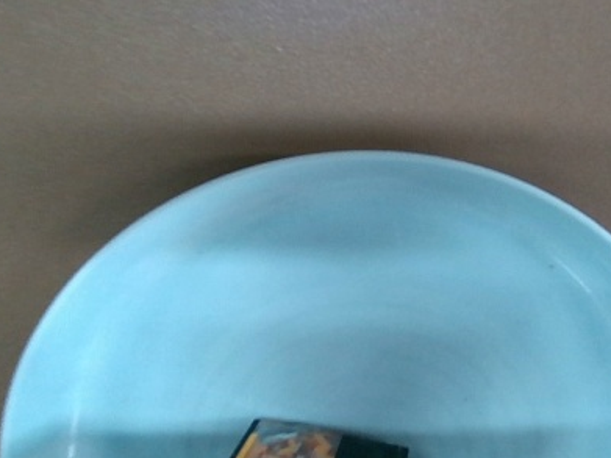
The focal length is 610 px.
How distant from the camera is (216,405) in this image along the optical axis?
0.549 ft

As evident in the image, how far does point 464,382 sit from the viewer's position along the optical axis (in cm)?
16.1

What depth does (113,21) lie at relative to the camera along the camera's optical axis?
0.149 meters

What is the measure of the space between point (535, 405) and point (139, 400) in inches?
4.29

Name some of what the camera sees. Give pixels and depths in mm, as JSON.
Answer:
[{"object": "pale blue plate", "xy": [349, 288], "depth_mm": 157}]

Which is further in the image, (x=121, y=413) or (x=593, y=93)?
(x=121, y=413)

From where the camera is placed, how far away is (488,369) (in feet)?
0.525

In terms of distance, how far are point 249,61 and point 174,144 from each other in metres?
0.027

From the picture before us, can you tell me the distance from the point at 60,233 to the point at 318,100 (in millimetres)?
73

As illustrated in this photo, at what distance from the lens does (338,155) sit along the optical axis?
136 mm

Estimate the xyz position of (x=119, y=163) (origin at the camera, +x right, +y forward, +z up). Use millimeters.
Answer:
(-45, 156, 16)

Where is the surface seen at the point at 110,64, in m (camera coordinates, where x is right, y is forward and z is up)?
(-0.045, 0.151, 0.038)

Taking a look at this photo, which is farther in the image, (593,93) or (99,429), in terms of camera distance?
(99,429)

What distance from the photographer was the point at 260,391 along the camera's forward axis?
0.544ft

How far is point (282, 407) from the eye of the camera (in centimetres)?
16.7

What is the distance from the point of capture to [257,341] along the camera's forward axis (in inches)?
6.41
